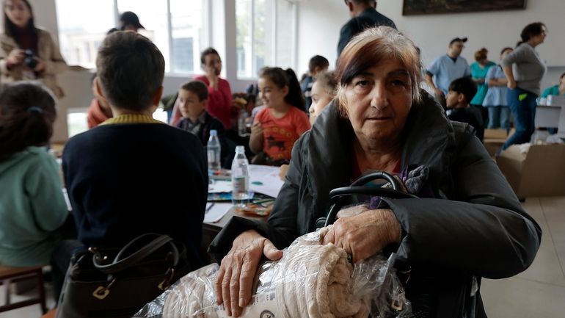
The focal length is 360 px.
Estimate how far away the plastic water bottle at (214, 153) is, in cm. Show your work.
Edges: (212, 129), (215, 172)
True size ≈ 29.3 cm
Apparent size = √((215 − 212)² + (172 − 129)²) = 43 px
Distance = focal length × true size ÷ apparent size = 360 × 29.3 ÷ 43 = 245.3 cm
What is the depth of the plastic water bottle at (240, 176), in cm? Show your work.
Edges: (238, 145), (241, 205)
True size ≈ 28.9 cm
Apparent size = √((241 − 238)² + (205 − 145)²) = 60 px
Distance = focal length × true size ÷ apparent size = 360 × 28.9 ÷ 60 = 173.4 cm
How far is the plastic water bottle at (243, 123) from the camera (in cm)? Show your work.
Edges: (244, 109), (241, 136)
True size ≈ 32.0 cm
Apparent size = √((244 − 241)² + (136 − 109)²) = 27 px
Distance = focal length × true size ÷ apparent size = 360 × 32.0 ÷ 27 = 426.7 cm
